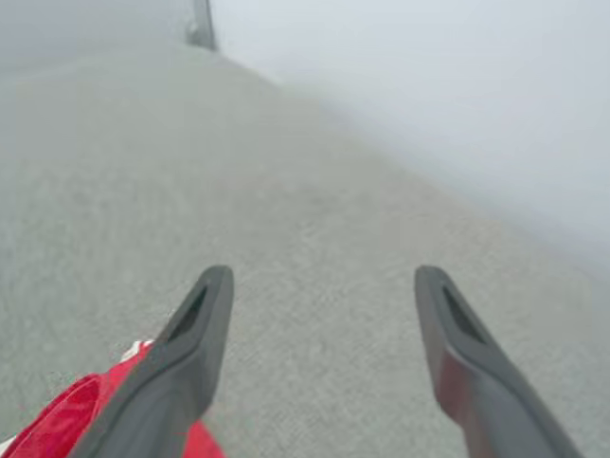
Give the depth of pixel <94, 145> relative to the camera.
a: 429 mm
b: 287 mm
c: 192 mm
d: 128 mm
a
What's the z-distance of pixel <382, 48> from the camera?
a: 1104 mm
b: 641 mm
c: 372 mm
b
Between pixel <375, 445> and pixel <186, 337>, which is further from where the shot was taken?
a: pixel <375, 445>
b: pixel <186, 337>
a
In this image, is pixel <430, 14> over 1000 mm away from the camera?
a: No
b: Yes
a
Tell me how far into the scene pixel <66, 83> sits, measured from the camera.
a: 1143 mm
b: 2509 mm
c: 521 mm
c
i need the depth for pixel <14, 358>
a: 269 mm
b: 512 mm
a
